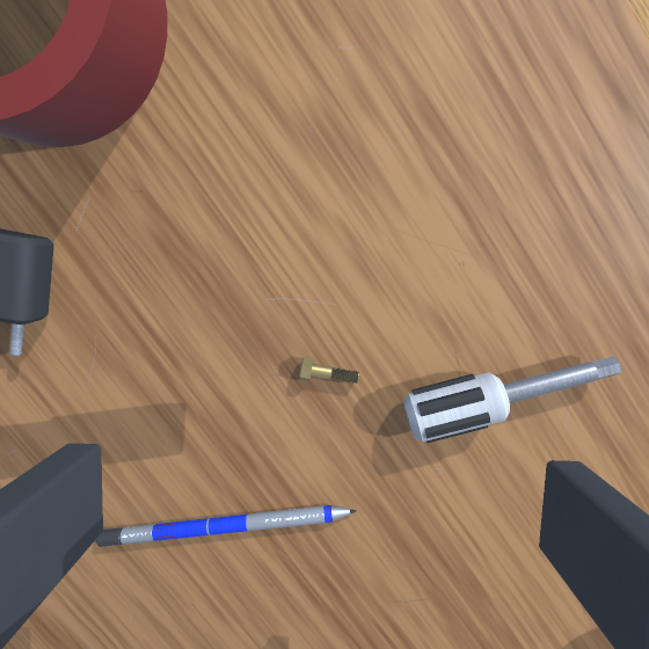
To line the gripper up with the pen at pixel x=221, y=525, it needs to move 49 millimeters to the left.
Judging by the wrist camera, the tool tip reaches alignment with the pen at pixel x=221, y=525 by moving down.
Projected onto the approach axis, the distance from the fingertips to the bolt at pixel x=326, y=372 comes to 98 millimeters.
